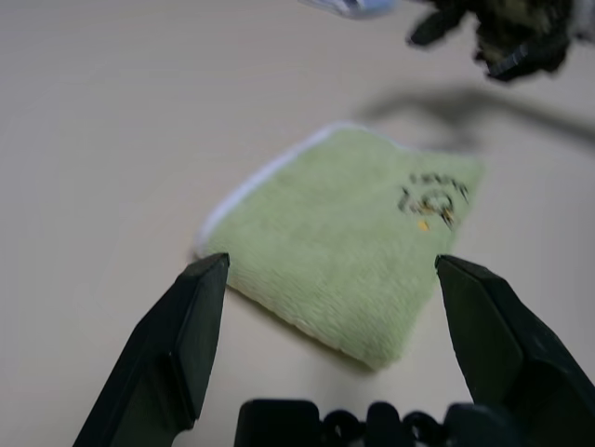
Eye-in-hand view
Of the pair the spot at <246, 161> and the spot at <187, 304>, the one farther out is the spot at <246, 161>.
In this image, the depth of the spot at <501, 34> is roughly 29.8 cm.
The spot at <144, 398> lies at roughly 7.2 cm from the camera.
Between the spot at <187, 304> and the spot at <498, 27>, the distance is 34.0 cm.
The distance between the lens and the spot at <148, 172> is 26.3 cm.
